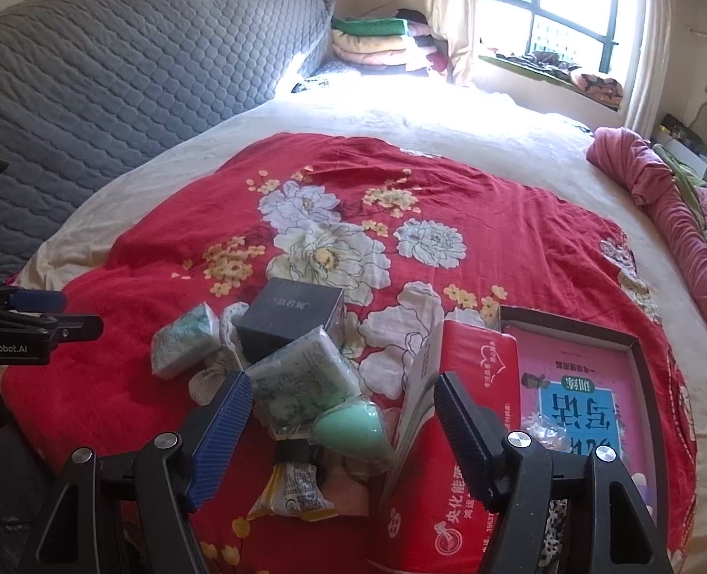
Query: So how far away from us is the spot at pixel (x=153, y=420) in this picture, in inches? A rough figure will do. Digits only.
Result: 9
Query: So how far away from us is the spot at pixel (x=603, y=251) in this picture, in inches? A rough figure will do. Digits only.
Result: 18
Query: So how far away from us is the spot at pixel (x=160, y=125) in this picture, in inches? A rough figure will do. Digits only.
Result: 25
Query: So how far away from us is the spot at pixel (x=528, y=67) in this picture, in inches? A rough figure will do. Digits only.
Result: 77
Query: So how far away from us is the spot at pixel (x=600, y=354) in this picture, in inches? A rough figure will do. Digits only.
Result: 12
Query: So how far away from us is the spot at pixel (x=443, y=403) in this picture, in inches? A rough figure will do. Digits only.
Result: 4
